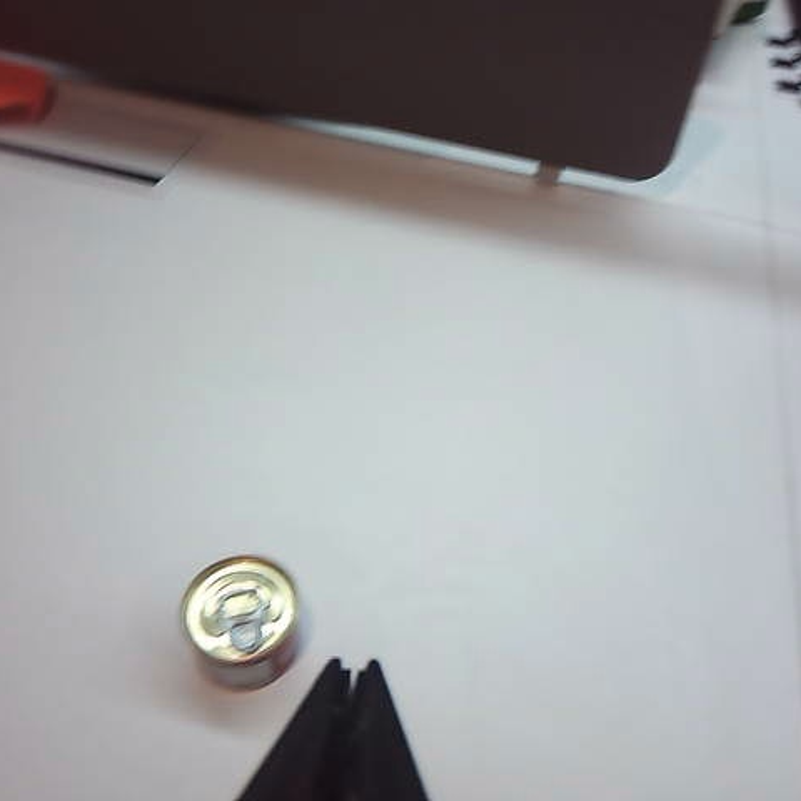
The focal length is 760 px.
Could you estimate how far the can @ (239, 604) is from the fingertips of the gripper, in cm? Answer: 28.8 centimeters
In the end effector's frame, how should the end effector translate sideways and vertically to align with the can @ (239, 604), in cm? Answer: 8.6 centimeters left, then 19.3 centimeters down
